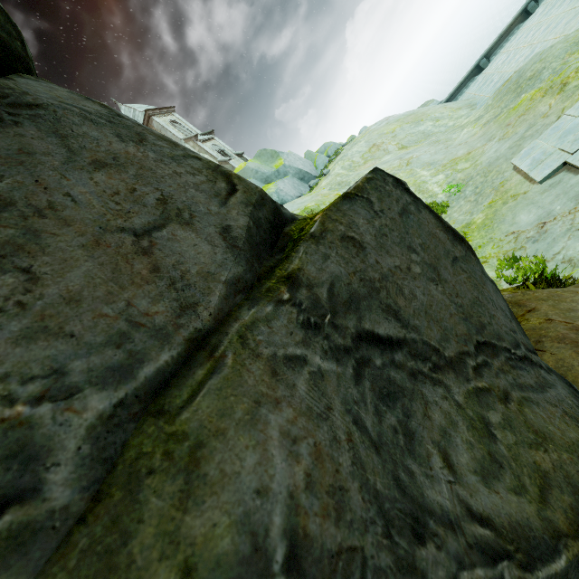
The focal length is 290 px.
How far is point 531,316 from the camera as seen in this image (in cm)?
282

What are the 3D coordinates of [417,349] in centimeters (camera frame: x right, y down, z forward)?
(59, 28, 134)

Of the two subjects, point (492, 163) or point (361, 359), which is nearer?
point (361, 359)

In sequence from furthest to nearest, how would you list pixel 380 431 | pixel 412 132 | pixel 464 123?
1. pixel 412 132
2. pixel 464 123
3. pixel 380 431

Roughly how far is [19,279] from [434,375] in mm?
1530

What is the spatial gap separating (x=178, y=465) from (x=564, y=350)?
2.98 metres

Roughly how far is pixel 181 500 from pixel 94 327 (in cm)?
48

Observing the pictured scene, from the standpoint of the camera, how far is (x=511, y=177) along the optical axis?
8.95 meters

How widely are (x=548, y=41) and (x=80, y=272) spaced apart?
927 inches

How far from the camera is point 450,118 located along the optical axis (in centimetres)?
1945

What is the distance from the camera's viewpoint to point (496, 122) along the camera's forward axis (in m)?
12.8

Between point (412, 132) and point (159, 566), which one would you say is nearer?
point (159, 566)

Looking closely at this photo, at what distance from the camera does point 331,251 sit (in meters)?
1.39

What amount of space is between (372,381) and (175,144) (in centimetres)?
145

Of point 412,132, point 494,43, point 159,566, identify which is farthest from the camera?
point 494,43

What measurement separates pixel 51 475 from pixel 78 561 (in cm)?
16

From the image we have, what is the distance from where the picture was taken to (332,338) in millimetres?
1116

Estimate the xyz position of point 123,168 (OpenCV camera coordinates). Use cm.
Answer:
(-65, -48, 114)

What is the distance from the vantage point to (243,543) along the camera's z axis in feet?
1.74

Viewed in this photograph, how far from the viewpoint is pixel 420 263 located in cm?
167

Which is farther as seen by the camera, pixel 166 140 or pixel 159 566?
pixel 166 140

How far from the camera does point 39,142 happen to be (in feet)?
3.41

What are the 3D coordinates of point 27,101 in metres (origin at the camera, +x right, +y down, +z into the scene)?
(-1.01, -0.72, 1.11)
